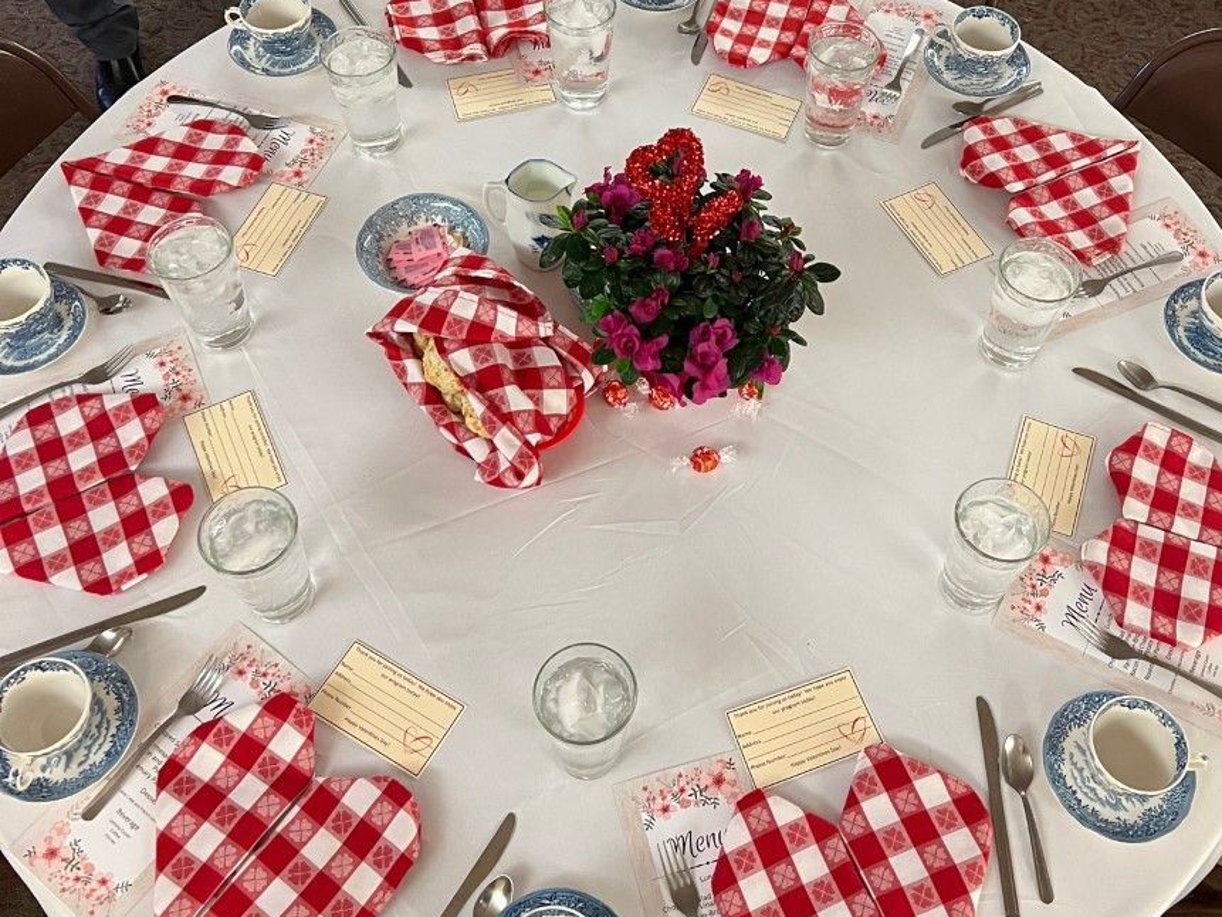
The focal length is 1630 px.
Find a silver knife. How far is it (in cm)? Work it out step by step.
Position in the image: (998, 808)
Edge pixels: (981, 696), (1012, 916)
Span in pixels = √((1012 - 981)² + (916 - 696)²) = 222 px
Physical span ≈ 19.2 cm
Depth = focal length × physical span / span in pixels = 1630 × 19.2 / 222 = 141.0 cm
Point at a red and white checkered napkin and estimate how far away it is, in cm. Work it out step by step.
Position in the image: (863, 887)
Edge pixels: (711, 887), (980, 890)
Span in pixels = √((980 - 711)² + (890 - 887)²) = 269 px
Physical span ≈ 22.6 cm
Depth = focal length × physical span / span in pixels = 1630 × 22.6 / 269 = 136.9 cm
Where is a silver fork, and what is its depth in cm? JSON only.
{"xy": [691, 913], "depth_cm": 136.2}
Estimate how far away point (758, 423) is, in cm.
165.6
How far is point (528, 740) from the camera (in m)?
1.437
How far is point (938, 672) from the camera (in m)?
1.486
